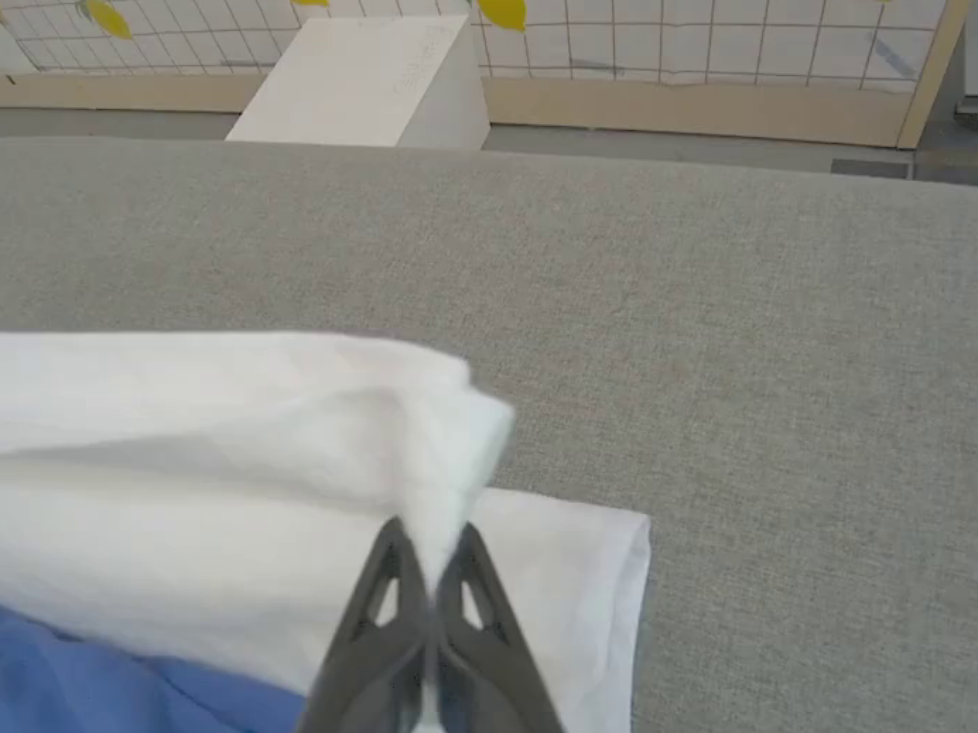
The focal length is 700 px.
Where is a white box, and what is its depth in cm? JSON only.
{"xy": [375, 76], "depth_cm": 76.8}
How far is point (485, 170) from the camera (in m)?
0.340
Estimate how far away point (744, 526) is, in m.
0.214
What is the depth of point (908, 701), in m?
0.181
